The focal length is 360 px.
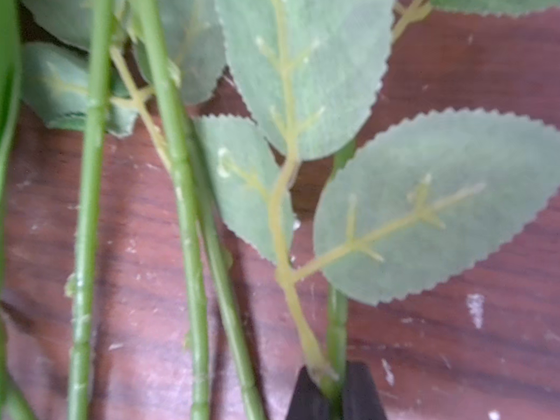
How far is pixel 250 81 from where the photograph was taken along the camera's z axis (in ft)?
0.262

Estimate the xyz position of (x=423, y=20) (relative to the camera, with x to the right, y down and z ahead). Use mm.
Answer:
(42, -52, 98)

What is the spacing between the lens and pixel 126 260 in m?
0.123

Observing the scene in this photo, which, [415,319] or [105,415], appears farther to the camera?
[105,415]

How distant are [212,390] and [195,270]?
0.038 metres

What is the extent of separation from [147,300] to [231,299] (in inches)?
1.16

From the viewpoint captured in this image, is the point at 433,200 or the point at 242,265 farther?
the point at 242,265

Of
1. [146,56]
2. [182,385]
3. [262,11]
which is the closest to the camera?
[262,11]

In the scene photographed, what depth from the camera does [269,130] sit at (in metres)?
0.083

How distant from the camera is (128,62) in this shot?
0.351 ft

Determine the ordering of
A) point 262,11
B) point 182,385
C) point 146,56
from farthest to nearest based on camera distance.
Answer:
point 182,385 > point 146,56 > point 262,11

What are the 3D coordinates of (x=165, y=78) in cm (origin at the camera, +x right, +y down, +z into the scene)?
(-3.0, -3.2, 9.6)

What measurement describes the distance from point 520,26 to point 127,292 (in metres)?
0.142

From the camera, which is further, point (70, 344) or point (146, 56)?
point (70, 344)

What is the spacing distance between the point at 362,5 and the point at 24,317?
13.9cm

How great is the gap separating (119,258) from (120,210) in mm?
15

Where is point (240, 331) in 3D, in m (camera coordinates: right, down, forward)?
(-0.011, 0.034, 0.115)

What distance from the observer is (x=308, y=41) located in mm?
71

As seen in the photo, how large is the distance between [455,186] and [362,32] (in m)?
0.035

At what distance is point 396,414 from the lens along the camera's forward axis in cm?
11.1

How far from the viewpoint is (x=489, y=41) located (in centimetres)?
9.6

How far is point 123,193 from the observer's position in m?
0.121

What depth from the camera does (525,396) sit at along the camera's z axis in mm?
103
